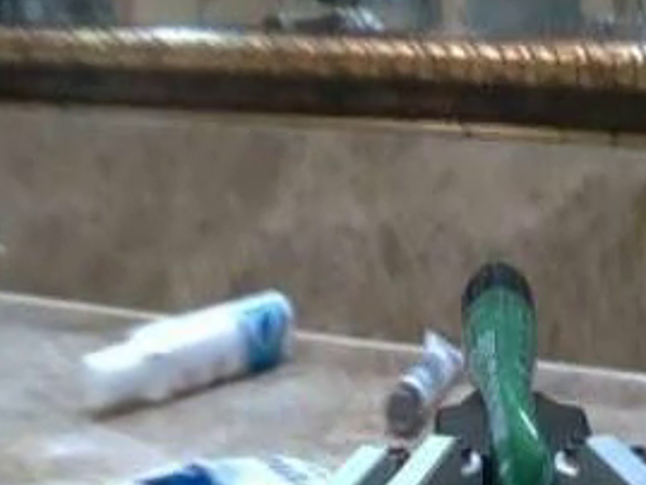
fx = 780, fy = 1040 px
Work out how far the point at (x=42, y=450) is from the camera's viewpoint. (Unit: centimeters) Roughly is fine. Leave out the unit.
49
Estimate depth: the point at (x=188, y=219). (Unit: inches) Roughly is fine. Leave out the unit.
26
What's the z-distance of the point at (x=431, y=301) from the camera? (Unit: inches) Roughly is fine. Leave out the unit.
23
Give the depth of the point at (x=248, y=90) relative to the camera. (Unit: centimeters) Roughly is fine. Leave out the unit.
62
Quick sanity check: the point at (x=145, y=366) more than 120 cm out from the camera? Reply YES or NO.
NO
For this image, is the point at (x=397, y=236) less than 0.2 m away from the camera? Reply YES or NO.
NO
